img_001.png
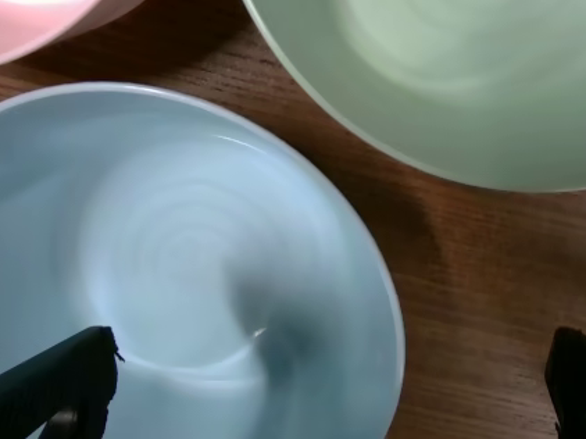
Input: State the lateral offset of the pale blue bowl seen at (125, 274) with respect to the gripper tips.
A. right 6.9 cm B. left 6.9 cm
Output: B
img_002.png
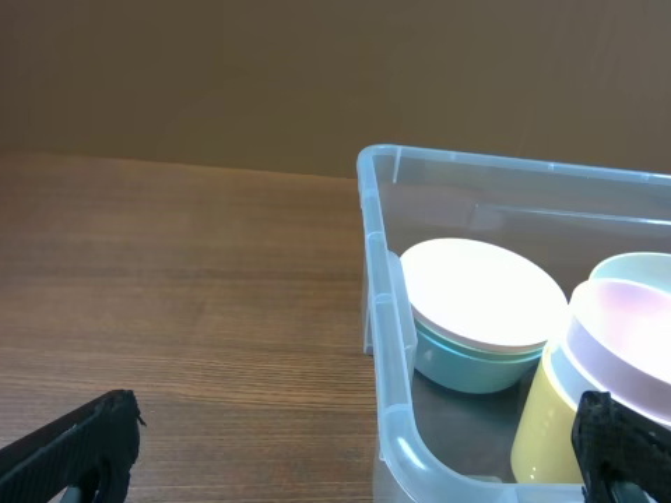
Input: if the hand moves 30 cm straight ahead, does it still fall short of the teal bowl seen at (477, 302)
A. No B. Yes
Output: A
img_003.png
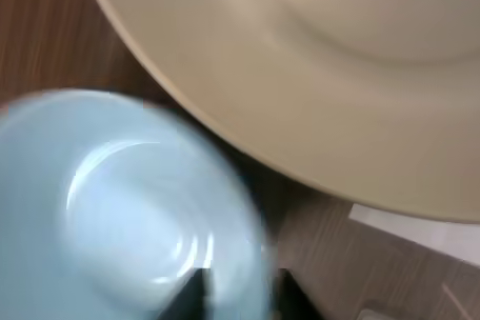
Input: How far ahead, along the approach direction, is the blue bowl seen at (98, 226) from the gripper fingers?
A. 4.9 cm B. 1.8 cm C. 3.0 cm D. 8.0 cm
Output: A
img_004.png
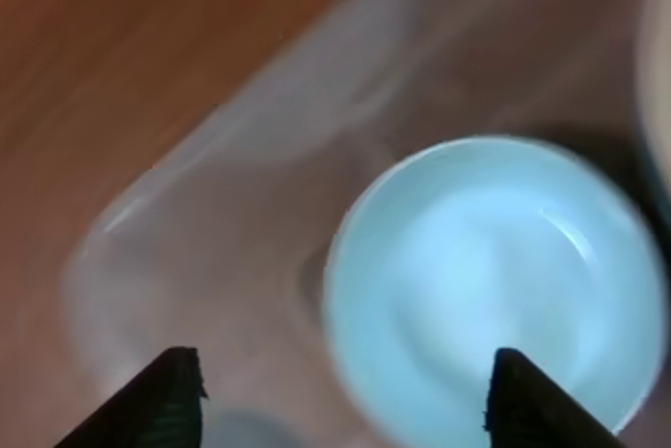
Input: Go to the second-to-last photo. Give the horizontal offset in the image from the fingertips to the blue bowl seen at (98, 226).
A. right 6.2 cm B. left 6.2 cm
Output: B
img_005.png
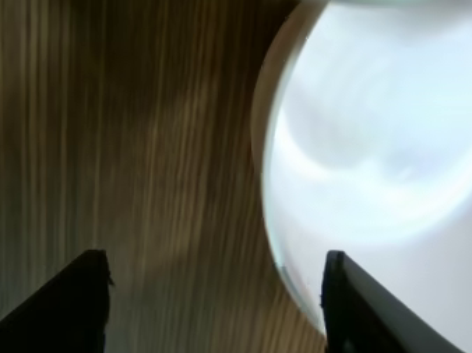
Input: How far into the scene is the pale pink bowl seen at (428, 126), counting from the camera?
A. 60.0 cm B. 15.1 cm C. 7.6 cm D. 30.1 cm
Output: B
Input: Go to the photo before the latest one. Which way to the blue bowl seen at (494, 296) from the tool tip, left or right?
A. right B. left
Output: A
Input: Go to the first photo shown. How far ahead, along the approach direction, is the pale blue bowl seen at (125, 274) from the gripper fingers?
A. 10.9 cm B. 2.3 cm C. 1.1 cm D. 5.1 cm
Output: D
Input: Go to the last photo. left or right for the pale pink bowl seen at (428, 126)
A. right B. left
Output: A
